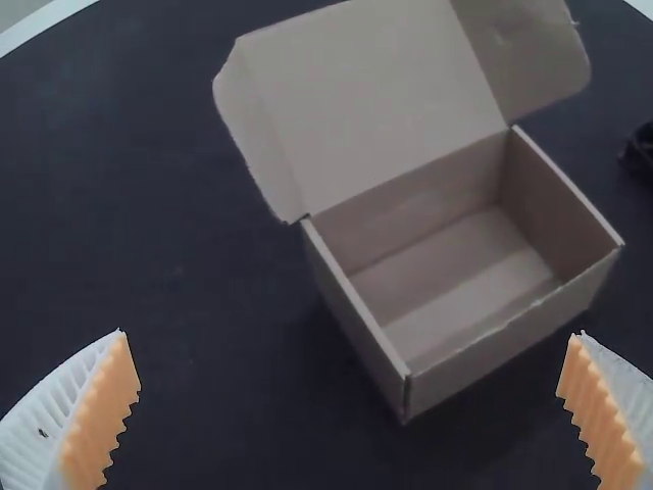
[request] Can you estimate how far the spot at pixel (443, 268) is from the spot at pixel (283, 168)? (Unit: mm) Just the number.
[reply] 162
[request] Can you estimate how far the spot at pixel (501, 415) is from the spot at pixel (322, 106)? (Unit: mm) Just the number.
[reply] 241
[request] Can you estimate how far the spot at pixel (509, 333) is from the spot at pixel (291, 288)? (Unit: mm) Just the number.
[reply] 176
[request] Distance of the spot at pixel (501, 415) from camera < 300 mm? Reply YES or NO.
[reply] NO
